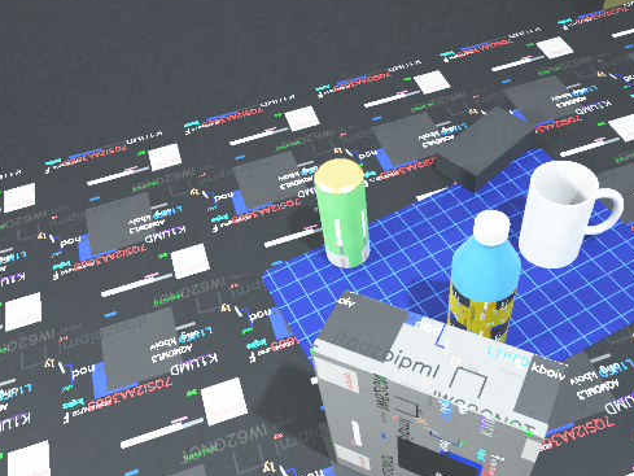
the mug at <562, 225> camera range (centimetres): 69.2
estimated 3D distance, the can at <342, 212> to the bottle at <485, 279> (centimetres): 18.8
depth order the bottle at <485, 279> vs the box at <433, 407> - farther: bottle
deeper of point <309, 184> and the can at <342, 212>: point <309, 184>
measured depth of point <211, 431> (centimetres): 66.7
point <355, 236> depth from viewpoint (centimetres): 74.0
